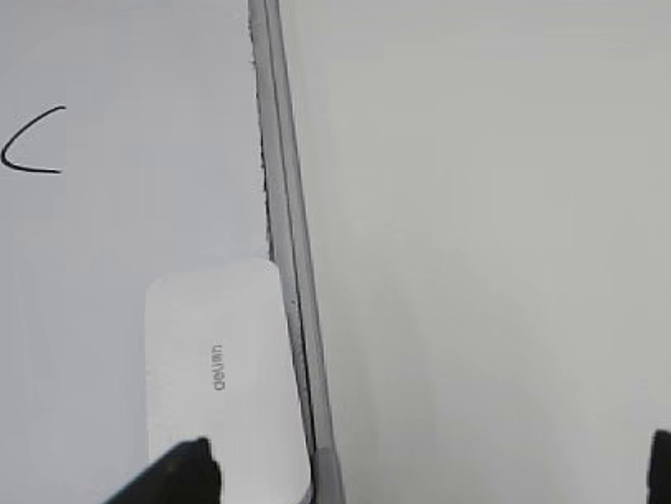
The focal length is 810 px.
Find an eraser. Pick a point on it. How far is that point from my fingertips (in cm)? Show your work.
Where the fingertips would meet: at (432, 492), depth ≈ 12.1 cm
Eraser: at (225, 394), depth ≈ 35.8 cm
Forward = object depth − fingertip depth = 35.8 − 12.1 = 23.7 cm
Right of the fingertips ≈ -9.3 cm
Down from the fingertips ≈ 0.6 cm
Straight-line distance = √(forward² + right² + down²) = √(23.7² + (-9.3)² + 0.6²) = 25.5 cm
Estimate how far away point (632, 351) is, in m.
0.393
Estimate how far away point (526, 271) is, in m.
0.422
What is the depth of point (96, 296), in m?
0.399
